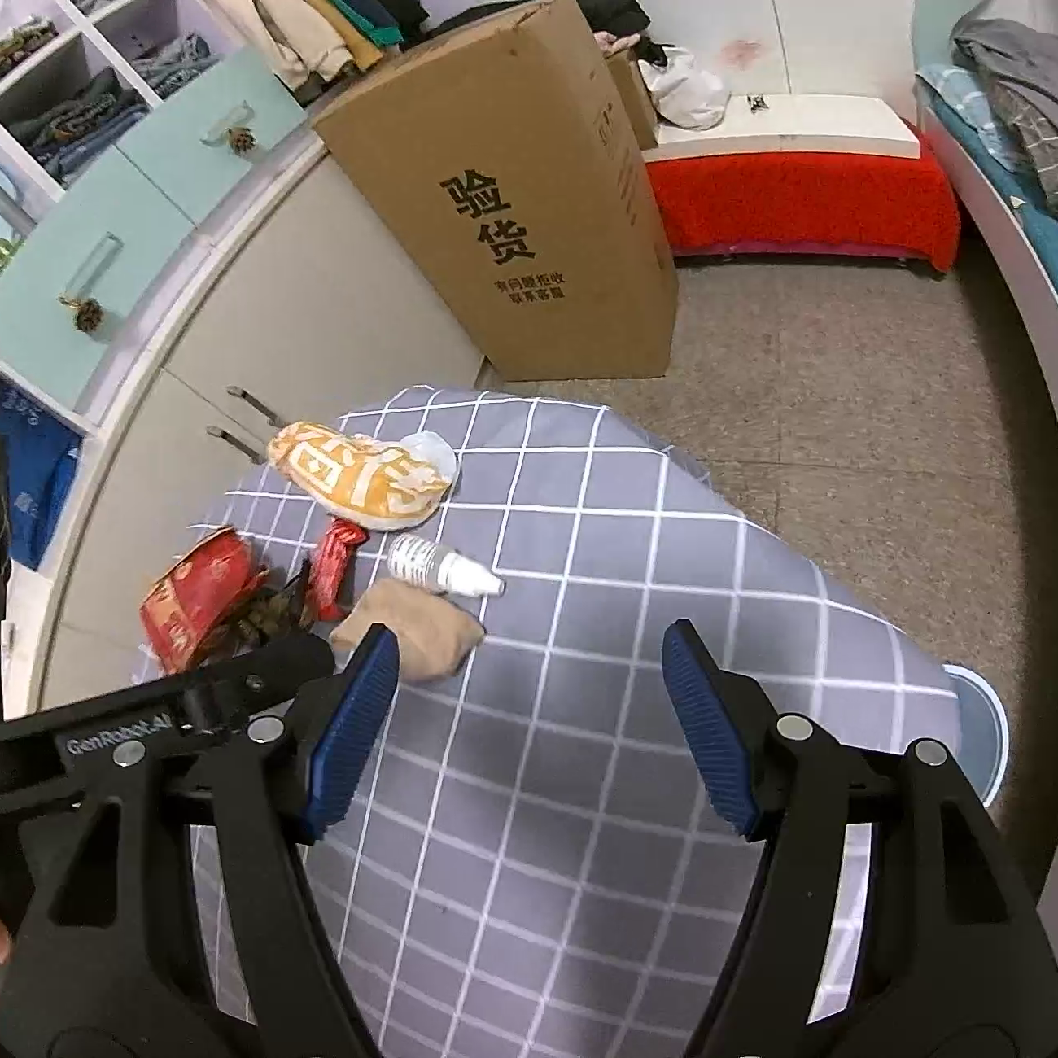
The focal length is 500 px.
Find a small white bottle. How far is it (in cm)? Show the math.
Pixel: (426, 563)
Edges: (392, 550), (500, 594)
Size in the image = sqrt((500 - 392)**2 + (594 - 550)**2) = 117 px
Real size ~ 5.8 cm
Depth = focal length * real size / size in the image = 500 * 5.8 / 117 = 24.8 cm
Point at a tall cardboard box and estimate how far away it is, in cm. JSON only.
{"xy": [489, 145], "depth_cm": 65.7}
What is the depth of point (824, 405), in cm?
92.2
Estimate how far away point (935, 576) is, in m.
0.691
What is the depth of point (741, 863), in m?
0.142
